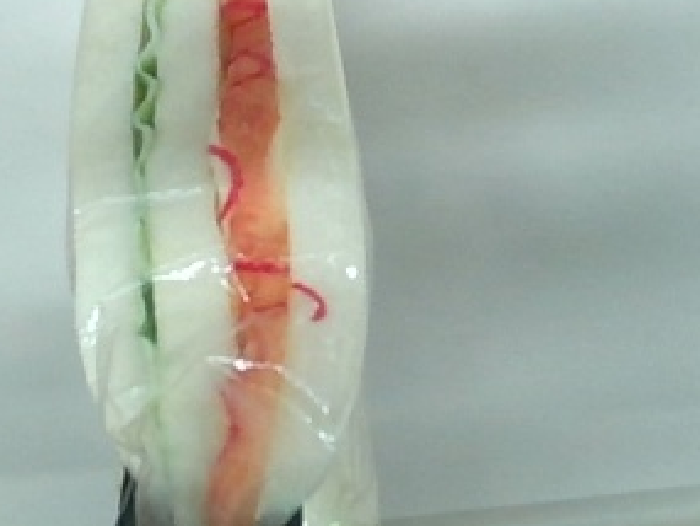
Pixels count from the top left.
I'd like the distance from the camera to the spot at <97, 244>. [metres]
Roughly 0.140 metres.
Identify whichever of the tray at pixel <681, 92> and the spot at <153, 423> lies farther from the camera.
The tray at pixel <681, 92>.
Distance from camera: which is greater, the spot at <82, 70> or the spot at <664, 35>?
The spot at <664, 35>.
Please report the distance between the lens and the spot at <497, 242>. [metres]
Roughly 0.310 metres.
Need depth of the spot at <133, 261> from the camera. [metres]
Roughly 0.138 metres.
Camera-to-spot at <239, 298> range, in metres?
Roughly 0.135 metres.
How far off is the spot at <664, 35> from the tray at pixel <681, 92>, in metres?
Roughly 0.019 metres.
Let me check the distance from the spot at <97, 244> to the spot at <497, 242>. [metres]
Roughly 0.190 metres.
